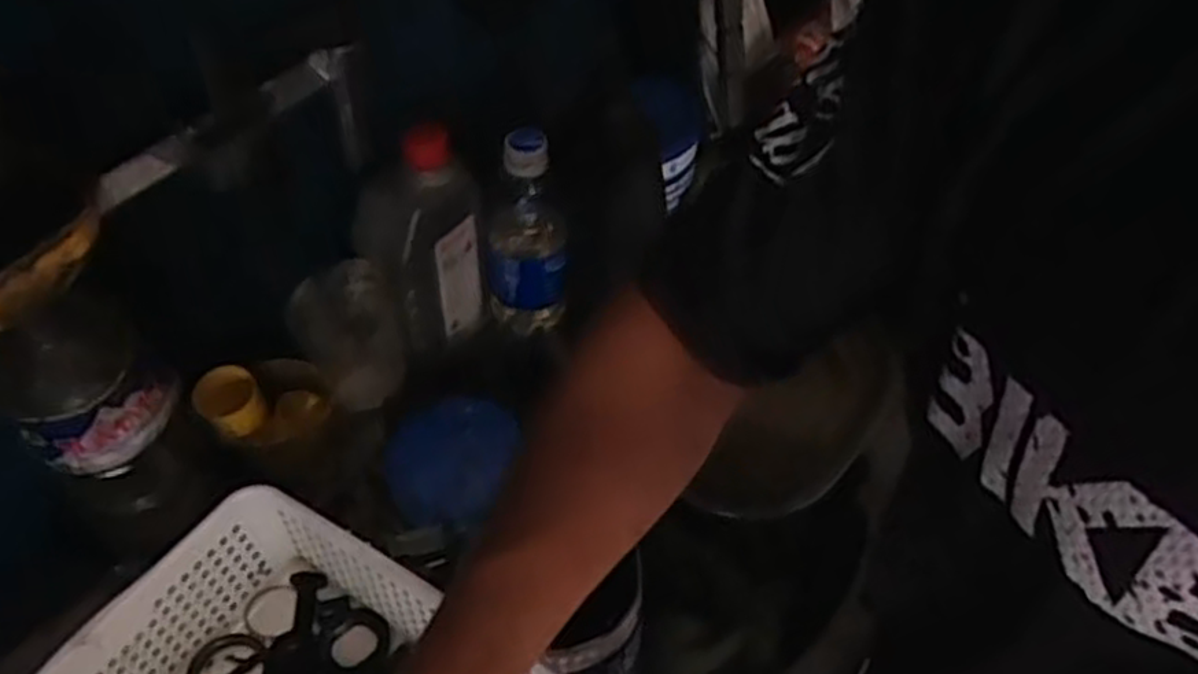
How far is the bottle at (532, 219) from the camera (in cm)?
70.8
